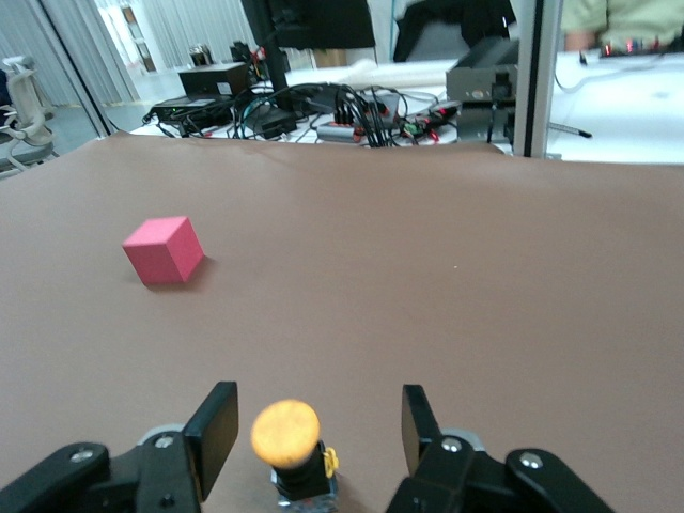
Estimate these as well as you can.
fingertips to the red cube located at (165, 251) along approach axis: 31.5cm
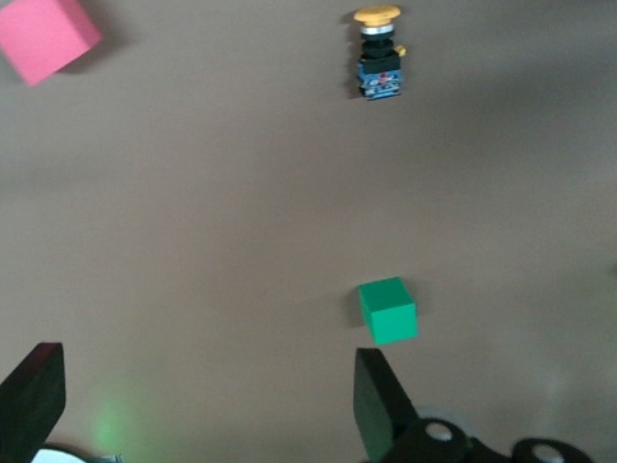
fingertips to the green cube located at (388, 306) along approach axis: 36.8cm
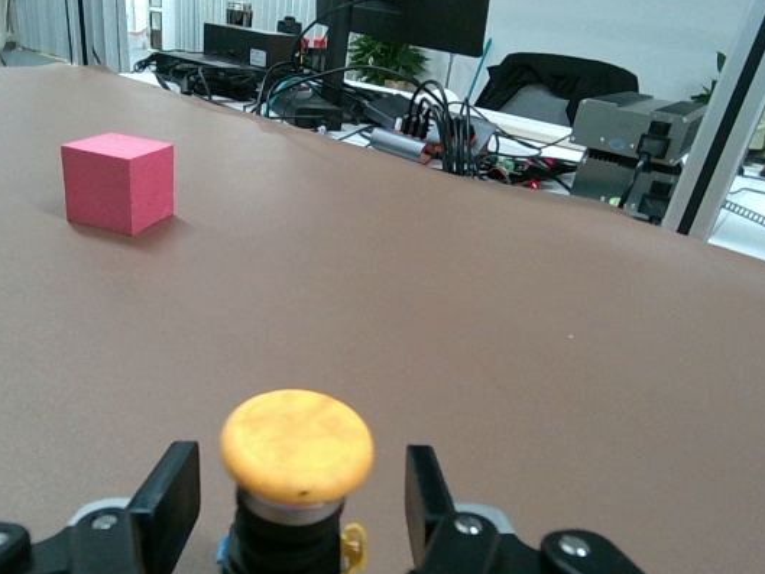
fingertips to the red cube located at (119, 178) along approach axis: 24.8cm
